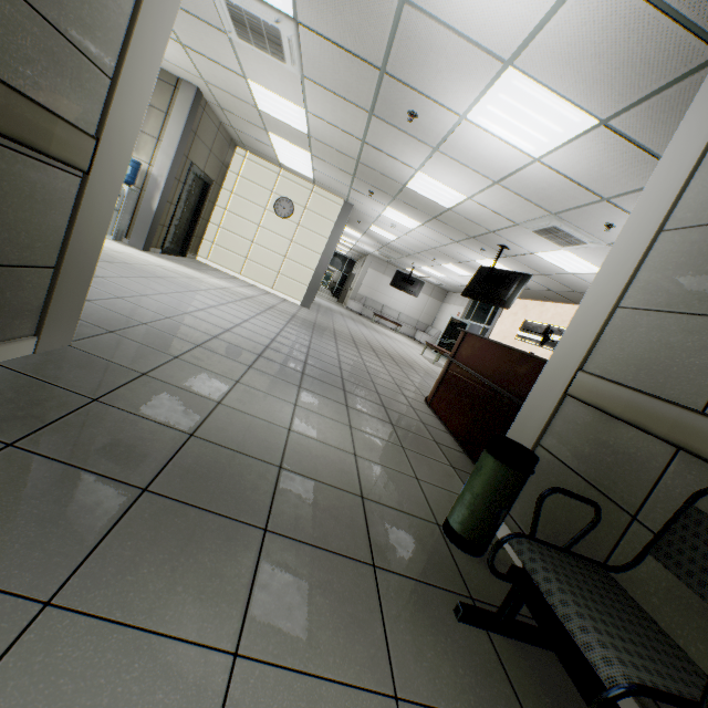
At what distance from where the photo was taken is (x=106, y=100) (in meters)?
1.73

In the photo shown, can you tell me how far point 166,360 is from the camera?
104 inches

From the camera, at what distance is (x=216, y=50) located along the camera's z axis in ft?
16.4

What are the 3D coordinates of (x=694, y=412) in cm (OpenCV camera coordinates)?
(144, 25, 150)

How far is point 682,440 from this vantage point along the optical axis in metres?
1.50

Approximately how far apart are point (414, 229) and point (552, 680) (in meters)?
9.81

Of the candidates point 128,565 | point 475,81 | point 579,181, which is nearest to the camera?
point 128,565

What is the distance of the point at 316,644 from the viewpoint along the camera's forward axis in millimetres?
1106

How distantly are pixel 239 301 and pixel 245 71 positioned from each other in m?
3.51

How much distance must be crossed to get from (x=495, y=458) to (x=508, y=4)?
10.1 ft

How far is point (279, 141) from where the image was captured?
7.64m

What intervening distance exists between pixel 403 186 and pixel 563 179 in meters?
3.35

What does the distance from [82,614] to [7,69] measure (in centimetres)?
180

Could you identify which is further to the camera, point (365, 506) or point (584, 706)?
point (365, 506)

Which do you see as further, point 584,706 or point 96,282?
point 96,282

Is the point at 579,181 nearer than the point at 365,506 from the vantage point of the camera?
No

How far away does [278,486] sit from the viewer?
1785 mm

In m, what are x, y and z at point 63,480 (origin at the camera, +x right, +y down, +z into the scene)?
(-1.04, 0.45, 1.27)

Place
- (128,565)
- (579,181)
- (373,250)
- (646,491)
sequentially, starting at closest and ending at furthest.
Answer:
(128,565) → (646,491) → (579,181) → (373,250)

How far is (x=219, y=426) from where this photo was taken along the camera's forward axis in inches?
82.0

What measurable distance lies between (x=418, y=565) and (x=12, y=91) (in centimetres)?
250

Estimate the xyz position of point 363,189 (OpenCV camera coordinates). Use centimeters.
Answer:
(22, -387, 834)

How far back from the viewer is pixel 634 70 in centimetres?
253
